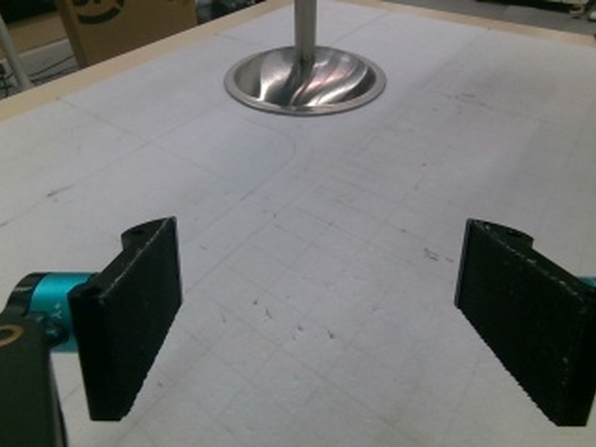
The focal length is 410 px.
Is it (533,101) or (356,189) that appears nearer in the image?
(356,189)

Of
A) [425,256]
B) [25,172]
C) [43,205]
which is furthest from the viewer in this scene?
[25,172]

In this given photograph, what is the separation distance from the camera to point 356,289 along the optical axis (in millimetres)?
203

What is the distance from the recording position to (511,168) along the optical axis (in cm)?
28.2

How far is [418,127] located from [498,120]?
68 mm

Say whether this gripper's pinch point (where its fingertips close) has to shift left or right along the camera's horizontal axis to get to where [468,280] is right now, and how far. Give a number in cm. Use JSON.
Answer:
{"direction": "right", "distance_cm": 3.9}

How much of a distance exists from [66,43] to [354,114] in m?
2.29

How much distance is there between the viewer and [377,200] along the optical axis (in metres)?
0.25

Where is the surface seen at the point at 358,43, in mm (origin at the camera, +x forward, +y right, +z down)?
(456, 68, -202)

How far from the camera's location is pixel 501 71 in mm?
403

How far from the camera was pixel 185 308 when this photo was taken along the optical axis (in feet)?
0.63

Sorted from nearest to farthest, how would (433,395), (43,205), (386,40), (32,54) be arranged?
1. (433,395)
2. (43,205)
3. (386,40)
4. (32,54)

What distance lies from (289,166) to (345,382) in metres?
0.16

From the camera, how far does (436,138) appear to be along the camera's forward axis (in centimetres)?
30.9

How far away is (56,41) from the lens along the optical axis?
6.763ft

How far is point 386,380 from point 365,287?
48 millimetres

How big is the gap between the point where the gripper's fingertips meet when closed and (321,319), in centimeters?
8.5

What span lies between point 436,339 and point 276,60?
1.002ft

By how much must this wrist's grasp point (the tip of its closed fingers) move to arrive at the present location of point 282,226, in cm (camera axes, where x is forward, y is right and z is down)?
(12.2, -1.4, -0.6)

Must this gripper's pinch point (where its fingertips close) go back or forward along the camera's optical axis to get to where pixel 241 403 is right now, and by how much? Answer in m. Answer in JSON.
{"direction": "forward", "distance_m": 0.046}

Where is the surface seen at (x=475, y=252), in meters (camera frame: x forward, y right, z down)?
(0.099, 0.043, 0.007)

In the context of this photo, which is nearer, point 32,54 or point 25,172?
point 25,172

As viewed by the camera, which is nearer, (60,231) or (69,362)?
(69,362)

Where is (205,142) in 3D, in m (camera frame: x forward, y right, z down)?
(0.302, -0.070, -0.061)

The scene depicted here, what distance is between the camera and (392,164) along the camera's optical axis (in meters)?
0.28

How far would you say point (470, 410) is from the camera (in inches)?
6.31

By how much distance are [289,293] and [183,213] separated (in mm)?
88
